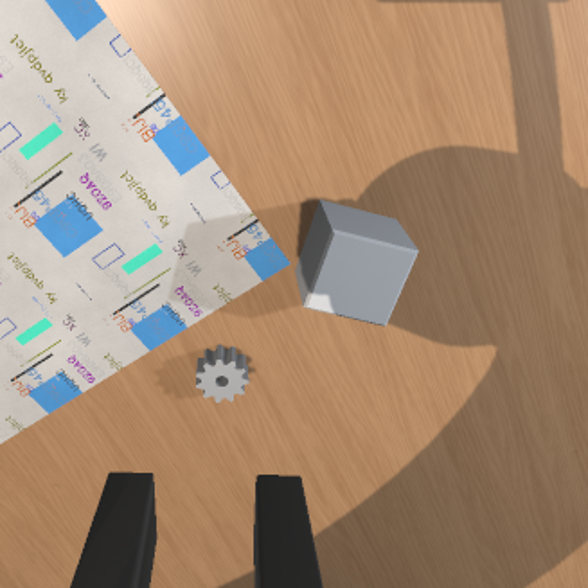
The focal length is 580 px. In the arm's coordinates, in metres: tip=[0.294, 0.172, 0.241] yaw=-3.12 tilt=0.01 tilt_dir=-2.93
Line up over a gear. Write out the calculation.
Gear: pixel (222, 373)
Spot straight below the gripper: (220, 185)
Gap right in the image ≈ 0.003 m
Gap up in the image ≈ -0.111 m
Image right, in the arm's axes = (cos(yaw), sin(yaw)) = (cos(-3.12), sin(-3.12)) = (-1.000, -0.022)
Image up, in the arm's axes = (-sin(yaw), cos(yaw)) = (0.022, -1.000)
Move = gap right × image right + gap up × image up = 0.003 × (-1.000, -0.022) + (-0.111) × (0.022, -1.000) = (-0.005, 0.111) m
Target = tip + move = (0.294, 0.172) + (-0.005, 0.111) = (0.289, 0.283) m
Length of the move = √((-0.005)² + 0.111²) = 0.111 m
Already lined up (within 0.02 m)? 0.111 ≥ 0.02, so no
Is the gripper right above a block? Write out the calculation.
Block: pixel (353, 263)
Spot straight below the gripper: (220, 185)
Gap right in the image ≈ 0.065 m
Gap up in the image ≈ -0.024 m
Image right, in the arm's axes = (cos(yaw), sin(yaw)) = (cos(-3.12), sin(-3.12)) = (-1.000, -0.022)
Image up, in the arm's axes = (-sin(yaw), cos(yaw)) = (0.022, -1.000)
Move = gap right × image right + gap up × image up = 0.065 × (-1.000, -0.022) + (-0.024) × (0.022, -1.000) = (-0.066, 0.023) m
Target = tip + move = (0.294, 0.172) + (-0.066, 0.023) = (0.228, 0.195) m
Length of the move = √((-0.066)² + 0.023²) = 0.070 m
Lined up (within 0.02 m)? 0.070 ≥ 0.02, so no
